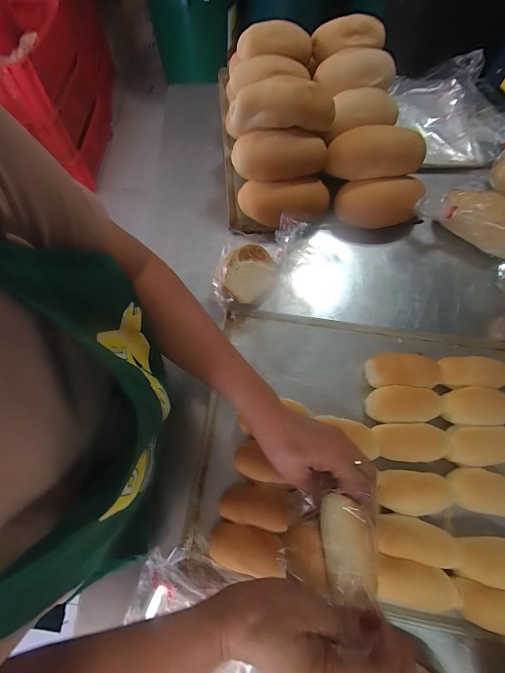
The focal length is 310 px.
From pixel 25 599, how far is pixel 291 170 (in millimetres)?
523

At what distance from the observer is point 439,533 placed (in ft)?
1.15

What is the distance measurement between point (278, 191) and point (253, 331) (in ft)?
0.71

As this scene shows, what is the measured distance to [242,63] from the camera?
0.54 metres

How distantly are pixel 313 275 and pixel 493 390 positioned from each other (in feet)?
0.88

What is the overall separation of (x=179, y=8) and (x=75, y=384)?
170.3cm

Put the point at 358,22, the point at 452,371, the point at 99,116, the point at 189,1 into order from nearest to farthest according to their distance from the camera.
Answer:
the point at 452,371 < the point at 358,22 < the point at 189,1 < the point at 99,116

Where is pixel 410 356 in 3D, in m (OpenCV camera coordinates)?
(0.200, 0.023, 0.416)

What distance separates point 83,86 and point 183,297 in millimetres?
1587

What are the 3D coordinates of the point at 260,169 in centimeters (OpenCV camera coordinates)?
(1.0, -25.2, 46.6)

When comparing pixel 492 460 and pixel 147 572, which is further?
pixel 492 460

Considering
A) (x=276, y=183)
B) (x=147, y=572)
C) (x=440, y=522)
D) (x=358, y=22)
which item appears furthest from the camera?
(x=358, y=22)

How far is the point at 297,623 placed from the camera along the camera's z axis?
0.724ft

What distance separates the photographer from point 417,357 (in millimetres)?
416

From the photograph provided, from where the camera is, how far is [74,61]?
122.8cm

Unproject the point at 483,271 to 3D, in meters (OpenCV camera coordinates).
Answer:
(0.347, -0.101, 0.496)

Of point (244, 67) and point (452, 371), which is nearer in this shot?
point (452, 371)

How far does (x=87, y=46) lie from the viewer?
3.908 ft

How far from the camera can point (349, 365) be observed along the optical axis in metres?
0.44

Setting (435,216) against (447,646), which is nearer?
(447,646)

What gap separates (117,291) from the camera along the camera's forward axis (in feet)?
0.77

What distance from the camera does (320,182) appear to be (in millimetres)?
483

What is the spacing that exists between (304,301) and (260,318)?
0.239 feet
